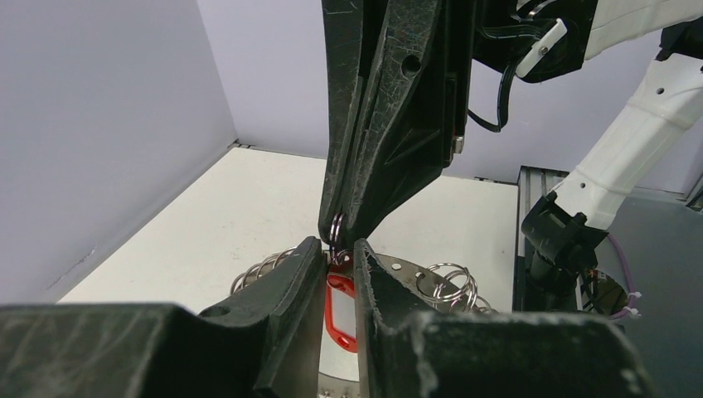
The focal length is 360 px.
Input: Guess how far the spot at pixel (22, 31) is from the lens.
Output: 51.9 centimeters, roughly.
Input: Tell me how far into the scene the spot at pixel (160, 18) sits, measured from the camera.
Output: The depth is 71.8 centimeters.
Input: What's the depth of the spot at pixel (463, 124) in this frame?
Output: 19.4 centimeters, roughly.
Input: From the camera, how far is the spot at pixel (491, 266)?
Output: It's roughly 57.8 centimeters from the lens.
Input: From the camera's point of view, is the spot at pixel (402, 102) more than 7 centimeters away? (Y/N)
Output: Y.
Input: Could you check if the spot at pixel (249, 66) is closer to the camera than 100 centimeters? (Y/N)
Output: Y.
